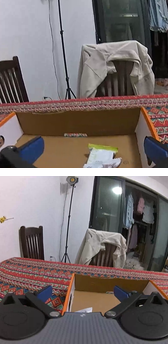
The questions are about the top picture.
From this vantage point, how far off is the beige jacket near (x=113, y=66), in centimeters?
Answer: 110.0
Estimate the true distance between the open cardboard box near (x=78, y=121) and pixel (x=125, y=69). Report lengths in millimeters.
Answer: 834
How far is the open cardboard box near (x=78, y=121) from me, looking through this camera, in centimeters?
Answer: 35.1
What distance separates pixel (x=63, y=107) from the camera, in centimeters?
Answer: 55.8
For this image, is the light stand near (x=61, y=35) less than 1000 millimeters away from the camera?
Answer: no
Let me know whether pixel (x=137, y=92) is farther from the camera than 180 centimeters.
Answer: no
